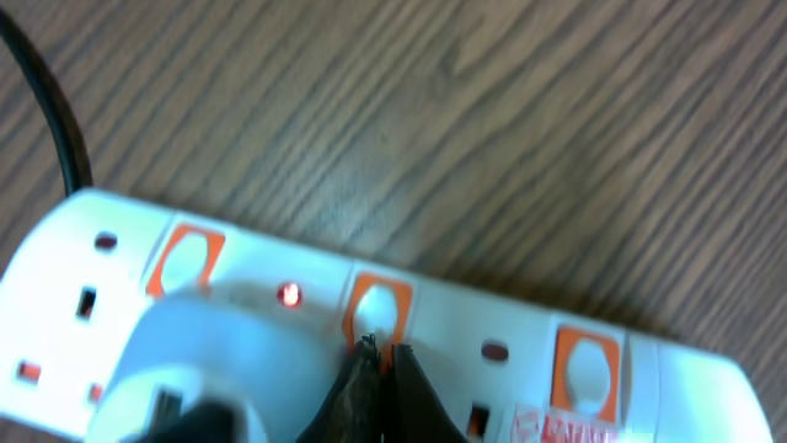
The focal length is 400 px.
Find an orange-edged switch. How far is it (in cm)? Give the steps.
Position in the image: (585, 373)
Edge pixels: (582, 415), (592, 332)
Size in the image = √((592 − 582)² + (415 − 332)²) = 84 px
Real size ≈ 2.0 cm
Depth = focal length × real size ÷ size in the image = 400 × 2.0 ÷ 84 = 9.5 cm
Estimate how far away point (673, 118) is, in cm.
12.4
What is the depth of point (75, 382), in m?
0.107
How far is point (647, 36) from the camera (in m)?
0.127
